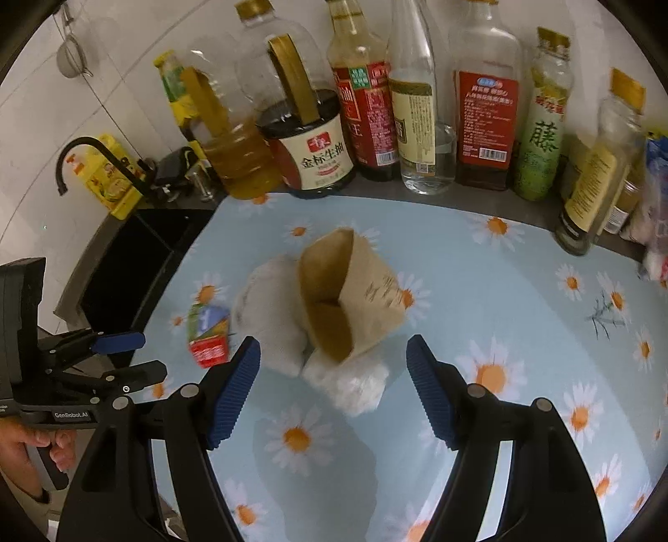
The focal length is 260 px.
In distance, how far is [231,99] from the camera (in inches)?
9.47

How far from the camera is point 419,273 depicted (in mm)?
224

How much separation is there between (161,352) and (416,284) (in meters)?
0.300

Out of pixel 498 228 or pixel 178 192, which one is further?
pixel 178 192

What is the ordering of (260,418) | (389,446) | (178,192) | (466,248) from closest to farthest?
(389,446) → (260,418) → (466,248) → (178,192)

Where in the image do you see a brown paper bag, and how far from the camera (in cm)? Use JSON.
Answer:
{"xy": [347, 292], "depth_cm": 15.1}

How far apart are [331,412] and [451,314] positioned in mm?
127

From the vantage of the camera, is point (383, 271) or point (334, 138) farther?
point (334, 138)

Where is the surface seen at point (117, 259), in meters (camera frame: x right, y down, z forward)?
(-0.573, -0.045, 0.512)

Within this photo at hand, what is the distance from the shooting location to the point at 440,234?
0.238 m

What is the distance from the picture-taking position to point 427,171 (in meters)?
0.233

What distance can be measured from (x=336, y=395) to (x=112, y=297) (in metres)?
0.694

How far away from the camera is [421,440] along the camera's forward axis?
152mm

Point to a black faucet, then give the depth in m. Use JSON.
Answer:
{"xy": [127, 170], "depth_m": 0.434}

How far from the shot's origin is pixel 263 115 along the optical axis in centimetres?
25.0

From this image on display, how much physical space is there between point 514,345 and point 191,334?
0.301 m

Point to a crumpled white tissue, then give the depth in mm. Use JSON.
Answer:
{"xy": [271, 313], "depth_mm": 193}

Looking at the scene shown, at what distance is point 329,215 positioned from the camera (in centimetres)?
29.2

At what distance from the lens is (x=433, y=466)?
5.44 inches

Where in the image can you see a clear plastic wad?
[351, 384]

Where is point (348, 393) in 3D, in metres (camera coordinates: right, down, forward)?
(0.011, 0.075, 0.152)
